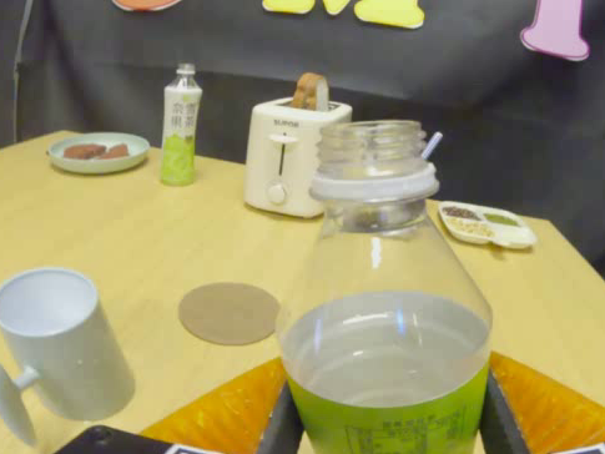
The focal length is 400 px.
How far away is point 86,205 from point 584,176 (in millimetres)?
926

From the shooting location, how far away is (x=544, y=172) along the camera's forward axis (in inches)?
27.99

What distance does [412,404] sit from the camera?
9.4 centimetres

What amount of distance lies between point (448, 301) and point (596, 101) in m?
0.829

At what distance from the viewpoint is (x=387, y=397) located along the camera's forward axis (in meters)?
0.095

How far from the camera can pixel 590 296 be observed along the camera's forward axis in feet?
1.315

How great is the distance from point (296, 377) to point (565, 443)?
7.7 cm

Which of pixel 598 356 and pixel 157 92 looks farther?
pixel 157 92

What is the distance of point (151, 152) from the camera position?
814 millimetres

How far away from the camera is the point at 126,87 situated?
0.846 metres

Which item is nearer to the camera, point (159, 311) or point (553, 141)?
point (159, 311)

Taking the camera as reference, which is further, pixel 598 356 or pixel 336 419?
pixel 598 356

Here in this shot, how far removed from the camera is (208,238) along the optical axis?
0.491 m

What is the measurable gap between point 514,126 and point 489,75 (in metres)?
0.131

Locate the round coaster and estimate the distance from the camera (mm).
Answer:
(228, 314), 349 mm

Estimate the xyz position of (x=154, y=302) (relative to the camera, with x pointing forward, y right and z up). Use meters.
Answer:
(0.352, -0.141, -0.081)

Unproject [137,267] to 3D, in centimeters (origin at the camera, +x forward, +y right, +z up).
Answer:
(40.6, -18.0, -5.1)

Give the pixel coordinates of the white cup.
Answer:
(62, 357)

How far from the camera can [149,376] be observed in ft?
0.858

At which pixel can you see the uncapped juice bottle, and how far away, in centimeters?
[384, 364], 9.6 centimeters
